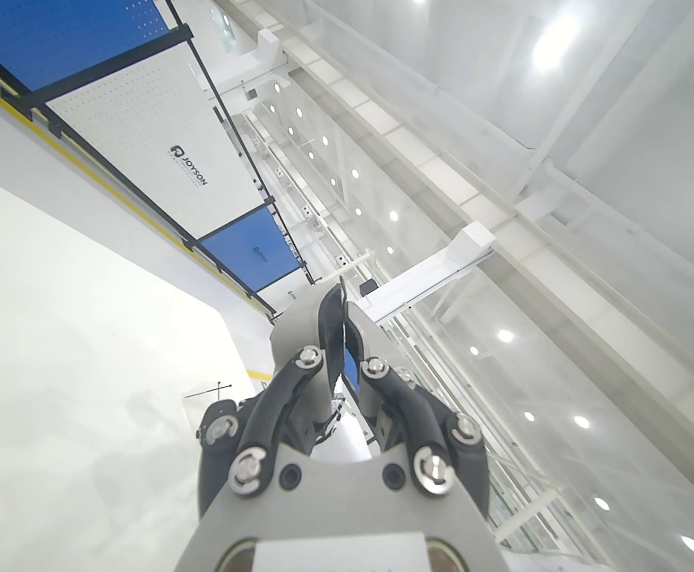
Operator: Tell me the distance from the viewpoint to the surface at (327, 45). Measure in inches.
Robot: Around 186.5 in.
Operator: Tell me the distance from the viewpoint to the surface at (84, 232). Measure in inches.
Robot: Around 47.3 in.
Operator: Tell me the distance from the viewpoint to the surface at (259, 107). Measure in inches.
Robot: Around 251.1 in.
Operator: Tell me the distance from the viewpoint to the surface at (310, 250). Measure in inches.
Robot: Around 224.2 in.
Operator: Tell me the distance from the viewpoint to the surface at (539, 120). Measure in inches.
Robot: Around 101.5 in.
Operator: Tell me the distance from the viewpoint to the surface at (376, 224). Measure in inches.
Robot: Around 225.2 in.
